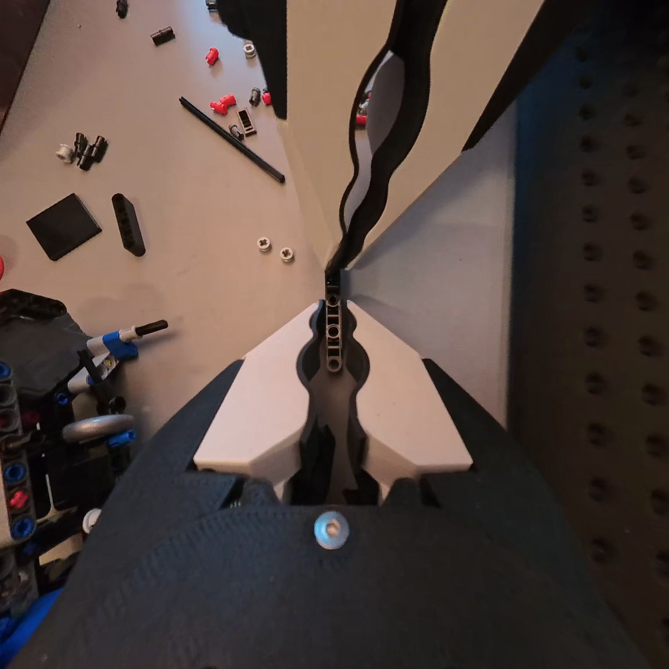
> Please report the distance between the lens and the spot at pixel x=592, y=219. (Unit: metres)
0.143 metres
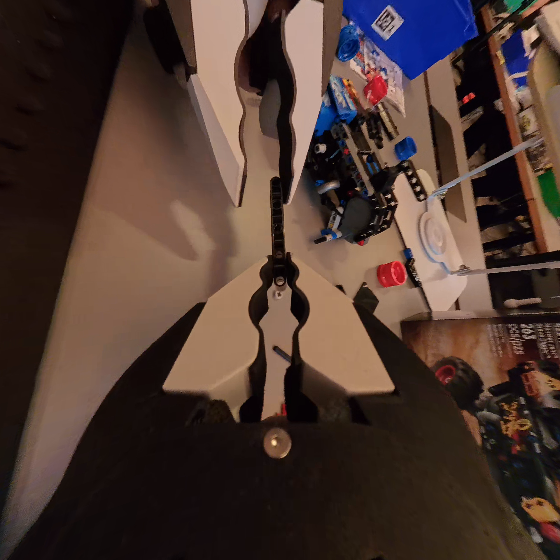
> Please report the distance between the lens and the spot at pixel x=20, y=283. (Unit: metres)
0.111 metres
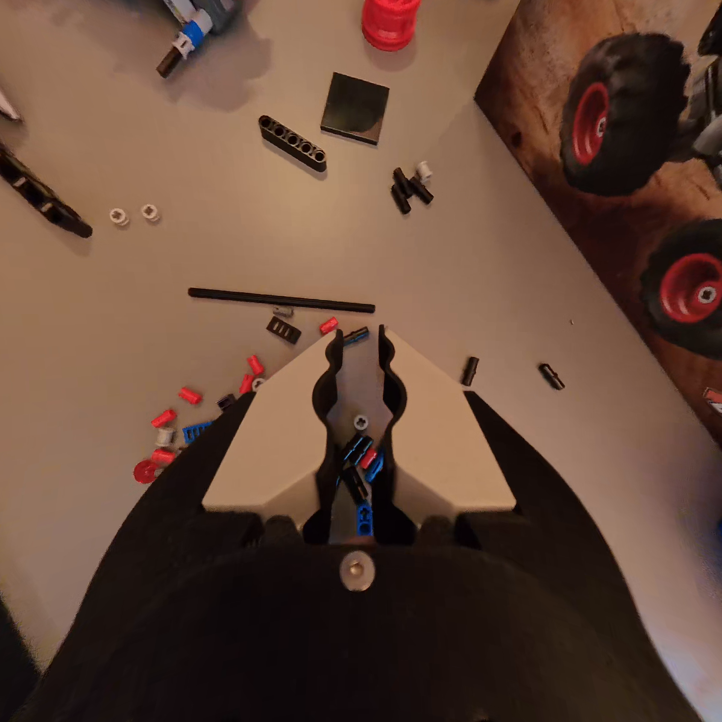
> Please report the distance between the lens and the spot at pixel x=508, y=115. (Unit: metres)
0.163 metres
